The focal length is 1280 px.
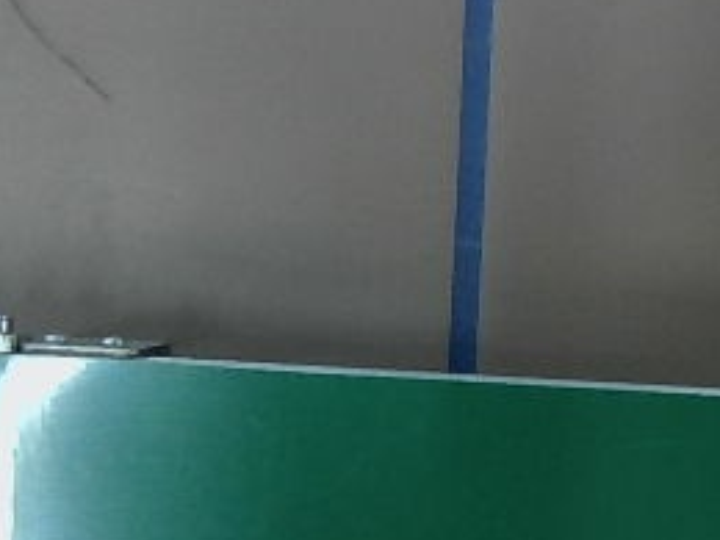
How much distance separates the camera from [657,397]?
1.252 ft

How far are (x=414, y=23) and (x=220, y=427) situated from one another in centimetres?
16.1

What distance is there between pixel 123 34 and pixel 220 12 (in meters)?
0.033

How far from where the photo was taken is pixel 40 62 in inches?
17.62

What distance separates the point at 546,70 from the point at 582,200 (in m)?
0.046

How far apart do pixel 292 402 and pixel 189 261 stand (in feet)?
0.286

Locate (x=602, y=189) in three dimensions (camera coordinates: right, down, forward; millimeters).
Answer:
(85, -29, 451)

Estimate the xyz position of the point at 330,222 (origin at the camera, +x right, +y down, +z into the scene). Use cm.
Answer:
(-0.9, -1.6, 44.8)

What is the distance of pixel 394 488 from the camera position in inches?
14.92

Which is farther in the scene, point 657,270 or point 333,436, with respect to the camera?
point 657,270

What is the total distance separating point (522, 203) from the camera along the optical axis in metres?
0.450

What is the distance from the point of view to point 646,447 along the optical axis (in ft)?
1.251

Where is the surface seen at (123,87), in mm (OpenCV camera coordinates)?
(-77, -59, 448)

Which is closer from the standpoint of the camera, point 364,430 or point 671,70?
point 364,430

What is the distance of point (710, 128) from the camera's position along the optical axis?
0.453 m

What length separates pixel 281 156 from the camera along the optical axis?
0.448 m

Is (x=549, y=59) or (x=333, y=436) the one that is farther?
(x=549, y=59)

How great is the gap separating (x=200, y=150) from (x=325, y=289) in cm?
6.2

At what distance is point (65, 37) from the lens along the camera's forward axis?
0.448m

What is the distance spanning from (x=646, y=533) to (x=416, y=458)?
7.5cm

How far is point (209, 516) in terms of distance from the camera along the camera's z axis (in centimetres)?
37.7
